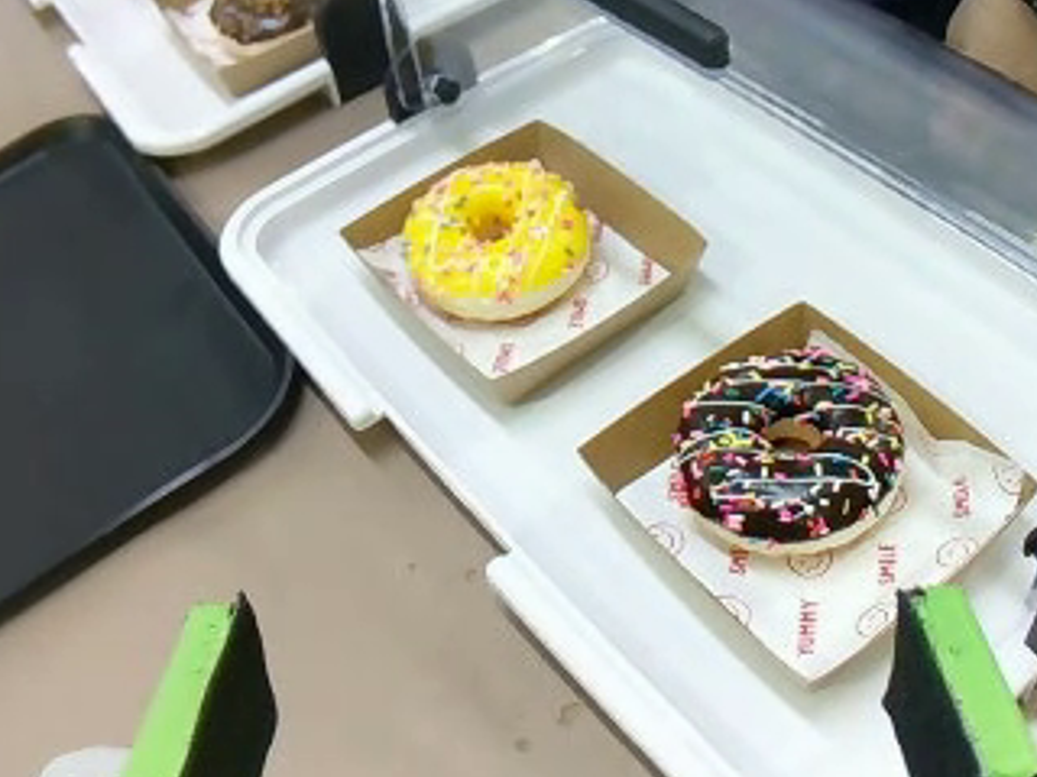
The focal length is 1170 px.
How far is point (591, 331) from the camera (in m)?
0.53
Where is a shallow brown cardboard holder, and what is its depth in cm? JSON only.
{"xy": [633, 212], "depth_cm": 59.0}
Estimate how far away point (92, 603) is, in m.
0.47
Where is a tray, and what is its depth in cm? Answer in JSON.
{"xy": [27, 357], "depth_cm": 57.6}
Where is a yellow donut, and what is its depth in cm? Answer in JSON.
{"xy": [497, 241], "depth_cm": 56.5}
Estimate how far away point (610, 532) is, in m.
0.48
